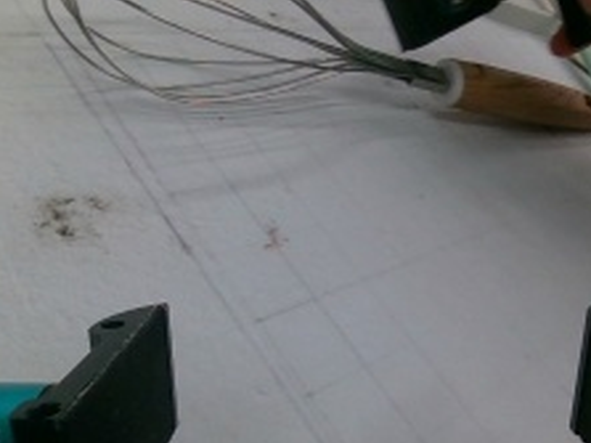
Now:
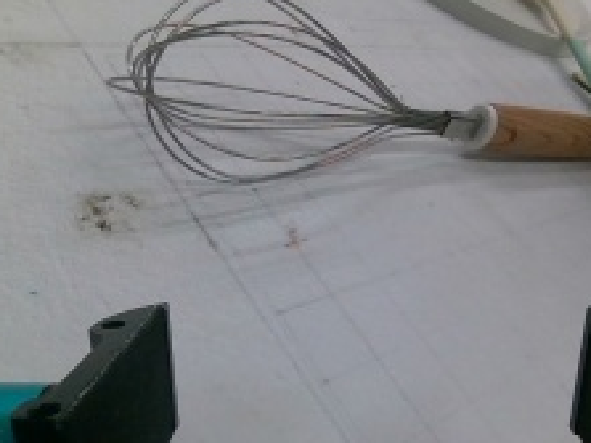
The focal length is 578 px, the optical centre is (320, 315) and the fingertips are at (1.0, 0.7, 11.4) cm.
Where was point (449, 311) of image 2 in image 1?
[441, 311]
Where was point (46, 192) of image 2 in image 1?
[1, 197]
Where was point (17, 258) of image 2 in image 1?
out of view
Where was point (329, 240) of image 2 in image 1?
[313, 238]
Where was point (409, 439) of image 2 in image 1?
out of view
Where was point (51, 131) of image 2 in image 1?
[8, 129]
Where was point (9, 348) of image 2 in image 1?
out of view
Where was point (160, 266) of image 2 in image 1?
[128, 274]
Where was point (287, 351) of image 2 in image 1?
[268, 363]
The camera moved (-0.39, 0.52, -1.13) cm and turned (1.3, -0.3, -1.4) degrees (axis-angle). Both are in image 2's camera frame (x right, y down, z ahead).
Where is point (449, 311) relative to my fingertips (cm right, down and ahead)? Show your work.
In image 1: (441, 311)
Lens distortion: small
Corrected for the turn = (441, 311) rotated by (-1.3, 0.3, 1.4) degrees = (444, 327)
Parallax in y = 327 − 311 = 16 px
Pixels from centre = 327 − 315 = 12 px
Depth = (focal length × move down − pixels from centre × move ahead) / parallax = (578 × 0.52 − 12 × (-1.13)) / 16 = (300.56 − (-13.56)) / 16 = 314.12 / 16 = 19.6 cm
Right of the camera = (x − centre x) × depth / focal length = (449 − 320) × 19.6 / 578 = 4.4 cm
Down from the camera = (y − centre y) × depth / focal length = (311 − 315) × 19.6 / 578 = -0.1 cm
From the fingertips = (right, down, depth) − fingertips = (4.4, -0.1, 19.6) − (1.0, 0.7, 11.4) = (3.4, -0.8, 8.2) cm
Between the fingers? no
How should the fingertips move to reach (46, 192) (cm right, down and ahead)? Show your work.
In image 1: (1, 197)
Lens distortion: small
Corrected for the turn = (1, 197) rotated by (-1.3, 0.3, 1.4) degrees = (9, 203)
Parallax in x = 9 − 46 = -37 px
Pixels from centre = 9 − 320 = -311 px
Depth = (focal length × move right − pixels from centre × move ahead) / parallax = (578 × (-0.39) − (-311) × (-1.13)) / (-37) = (-225.42 − 351.43) / (-37) = -576.85 / (-37) = 15.6 cm
Right of the camera = (x − centre x) × depth / focal length = (46 − 320) × 15.6 / 578 = -7.4 cm
Down from the camera = (y − centre y) × depth / focal length = (192 − 315) × 15.6 / 578 = -3.3 cm
From the fingertips = (right, down, depth) − fingertips = (-7.4, -3.3, 15.6) − (1.0, 0.7, 11.4) = (-8.4, -4.0, 4.2) cm
Between the fingers? no
